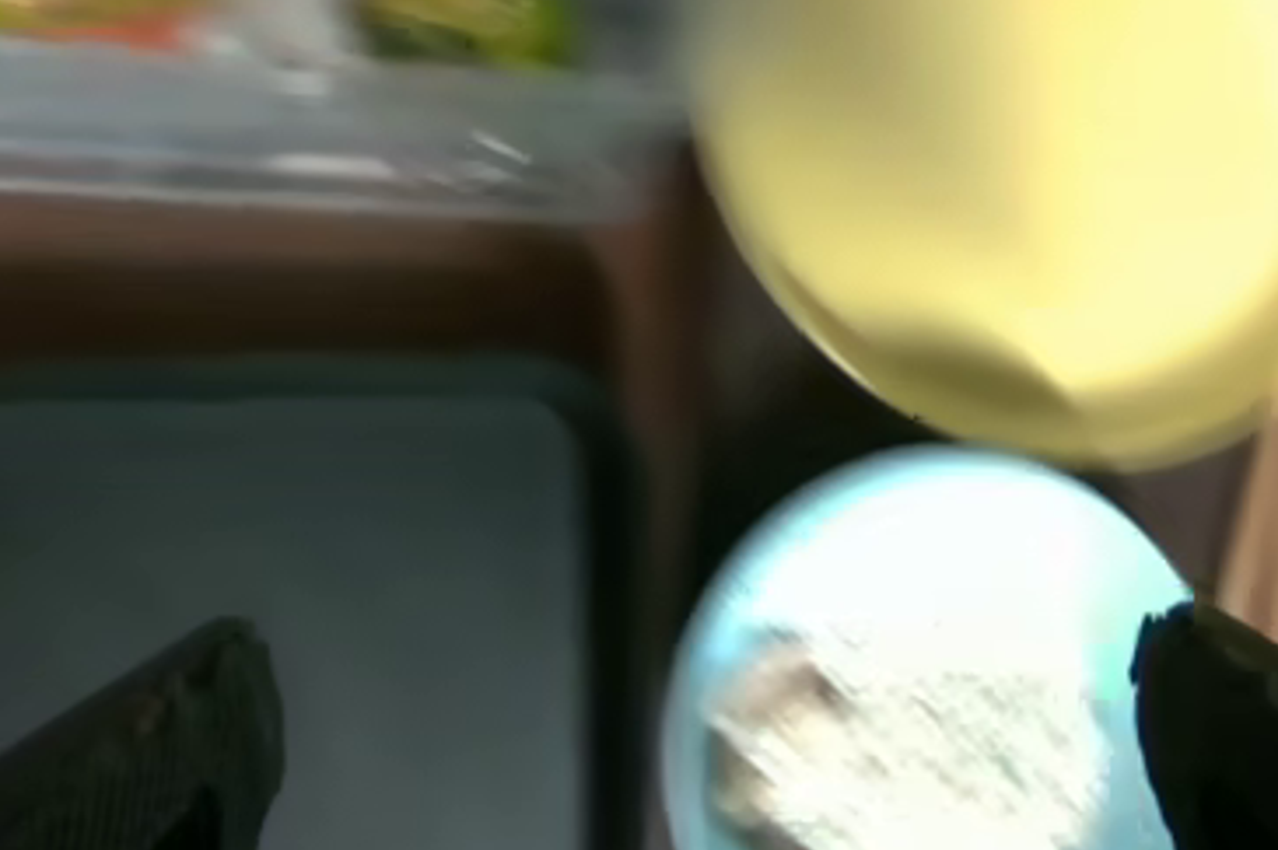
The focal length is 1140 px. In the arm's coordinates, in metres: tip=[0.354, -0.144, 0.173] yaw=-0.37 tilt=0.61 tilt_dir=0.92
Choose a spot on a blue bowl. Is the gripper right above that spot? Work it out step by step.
Blue bowl: pixel (919, 512)
Going straight down, the gripper lands at: (546, 500)
Error right in the image ≈ 0.082 m
Error up in the image ≈ -0.001 m
Image right, in the arm's axes = (cos(yaw), sin(yaw)) = (cos(-0.37), sin(-0.37)) = (0.932, -0.362)
Image up, in the arm's axes = (-sin(yaw), cos(yaw)) = (0.362, 0.932)
Move = error right × image right + error up × image up = 0.082 × (0.932, -0.362) + (-0.001) × (0.362, 0.932) = (0.076, -0.031) m
Goal = tip + move = (0.354, -0.144) + (0.076, -0.031) = (0.430, -0.175) m
Distance to move = √(0.076² + (-0.031)²) = 0.082 m
Lined up (within 0.02 m)? 0.082 ≥ 0.02, so no
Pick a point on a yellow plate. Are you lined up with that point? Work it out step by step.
Yellow plate: pixel (1052, 78)
Going straight down, the gripper lands at: (546, 500)
Error right in the image ≈ 0.129 m
Error up in the image ≈ 0.109 m
Image right, in the arm's axes = (cos(yaw), sin(yaw)) = (cos(-0.37), sin(-0.37)) = (0.932, -0.362)
Image up, in the arm's axes = (-sin(yaw), cos(yaw)) = (0.362, 0.932)
Move = error right × image right + error up × image up = 0.129 × (0.932, -0.362) + 0.109 × (0.362, 0.932) = (0.160, 0.055) m
Goal = tip + move = (0.354, -0.144) + (0.160, 0.055) = (0.514, -0.089) m
Distance to move = √(0.160² + 0.055²) = 0.169 m
Lined up (within 0.02 m)? 0.169 ≥ 0.02, so no
